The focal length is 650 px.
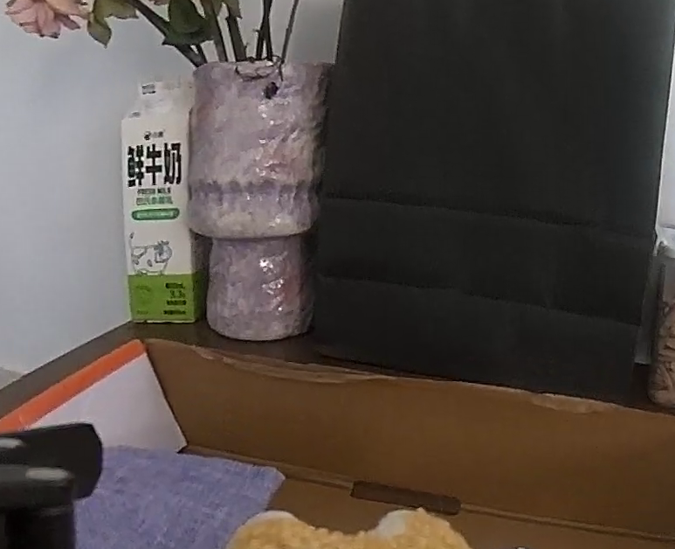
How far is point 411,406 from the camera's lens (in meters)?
0.316

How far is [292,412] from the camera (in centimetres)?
34.5

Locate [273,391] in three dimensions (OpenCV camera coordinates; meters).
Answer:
(-0.035, 0.062, 0.347)

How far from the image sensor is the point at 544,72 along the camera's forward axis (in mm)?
432

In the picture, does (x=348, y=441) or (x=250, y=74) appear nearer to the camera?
(x=348, y=441)

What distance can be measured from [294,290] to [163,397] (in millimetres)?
225

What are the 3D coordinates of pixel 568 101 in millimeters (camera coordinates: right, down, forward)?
(154, -127, 425)

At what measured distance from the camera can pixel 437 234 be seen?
486 mm

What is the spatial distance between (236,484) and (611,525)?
0.188 meters

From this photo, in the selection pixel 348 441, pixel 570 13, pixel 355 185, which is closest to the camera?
pixel 348 441

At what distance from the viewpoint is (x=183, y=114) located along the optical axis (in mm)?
593

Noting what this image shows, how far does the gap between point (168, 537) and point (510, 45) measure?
1.271ft

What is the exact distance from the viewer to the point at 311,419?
342 mm

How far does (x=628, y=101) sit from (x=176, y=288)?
1.430ft

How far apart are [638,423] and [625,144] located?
21.8 cm

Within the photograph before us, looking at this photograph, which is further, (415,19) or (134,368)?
(415,19)

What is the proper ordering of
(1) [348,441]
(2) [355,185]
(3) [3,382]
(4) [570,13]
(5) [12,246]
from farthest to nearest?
(3) [3,382] → (5) [12,246] → (2) [355,185] → (4) [570,13] → (1) [348,441]

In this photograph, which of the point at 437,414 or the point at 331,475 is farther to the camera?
the point at 331,475

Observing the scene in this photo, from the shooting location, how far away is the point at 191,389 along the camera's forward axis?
1.208 ft

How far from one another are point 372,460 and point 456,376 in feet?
0.591

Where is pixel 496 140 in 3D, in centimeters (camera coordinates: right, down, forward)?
(11.0, -10.0, 45.6)

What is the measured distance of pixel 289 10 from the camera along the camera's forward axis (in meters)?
0.559

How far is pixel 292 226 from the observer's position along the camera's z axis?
1.797ft
